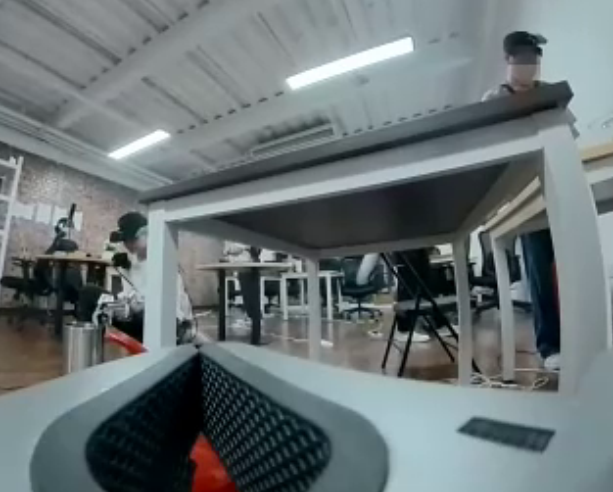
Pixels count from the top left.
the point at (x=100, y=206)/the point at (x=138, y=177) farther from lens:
The point at (x=138, y=177).
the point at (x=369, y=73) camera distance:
3.34 m.
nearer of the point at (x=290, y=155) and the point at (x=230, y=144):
The point at (x=290, y=155).
